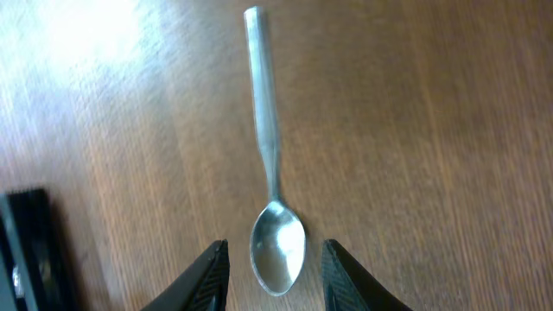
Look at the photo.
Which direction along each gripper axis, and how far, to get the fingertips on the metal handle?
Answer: Left by 0.011 m, up by 0.075 m, forward by 0.089 m.
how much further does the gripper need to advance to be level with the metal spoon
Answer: Approximately 0.039 m.
